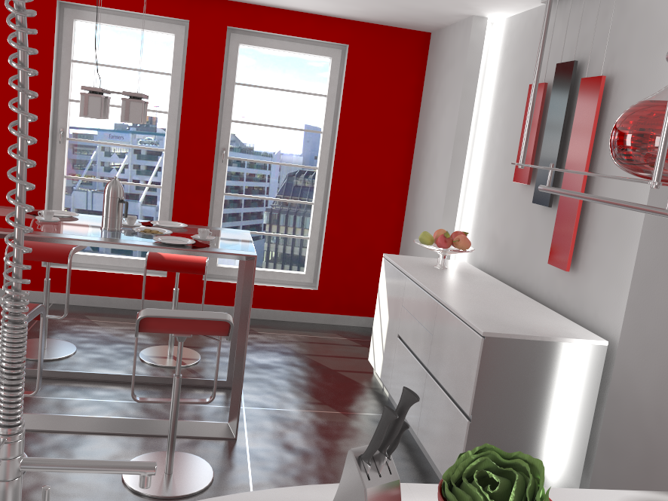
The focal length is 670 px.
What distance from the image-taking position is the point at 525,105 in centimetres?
426

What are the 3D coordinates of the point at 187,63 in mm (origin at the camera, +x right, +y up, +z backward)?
(-1177, 1500, -5342)

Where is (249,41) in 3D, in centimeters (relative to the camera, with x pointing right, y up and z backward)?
(-70, 172, -550)

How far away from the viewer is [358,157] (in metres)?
5.72

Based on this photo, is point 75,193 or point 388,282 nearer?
point 388,282

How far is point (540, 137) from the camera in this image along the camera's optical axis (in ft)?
13.2

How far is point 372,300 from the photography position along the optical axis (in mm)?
5986

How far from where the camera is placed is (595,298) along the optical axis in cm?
331

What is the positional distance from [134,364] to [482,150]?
295cm

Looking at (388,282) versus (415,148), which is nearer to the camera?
(388,282)

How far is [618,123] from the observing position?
3.77 feet

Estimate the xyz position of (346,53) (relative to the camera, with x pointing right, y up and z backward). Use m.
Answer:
(0.10, 1.65, -5.59)

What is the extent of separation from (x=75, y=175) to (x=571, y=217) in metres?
3.94

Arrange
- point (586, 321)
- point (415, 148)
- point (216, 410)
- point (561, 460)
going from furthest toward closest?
point (415, 148), point (216, 410), point (586, 321), point (561, 460)

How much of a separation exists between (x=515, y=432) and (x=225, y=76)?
3779 millimetres

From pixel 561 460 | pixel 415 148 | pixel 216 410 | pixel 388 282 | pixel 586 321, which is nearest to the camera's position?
pixel 561 460

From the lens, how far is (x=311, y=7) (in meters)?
5.17

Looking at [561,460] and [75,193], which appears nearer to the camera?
[561,460]

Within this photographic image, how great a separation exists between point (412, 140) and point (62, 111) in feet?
9.53

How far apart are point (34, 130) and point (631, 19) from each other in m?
4.30

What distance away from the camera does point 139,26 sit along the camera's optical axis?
17.5 feet

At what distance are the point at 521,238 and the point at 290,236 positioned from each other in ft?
7.60

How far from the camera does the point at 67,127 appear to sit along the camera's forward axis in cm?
539
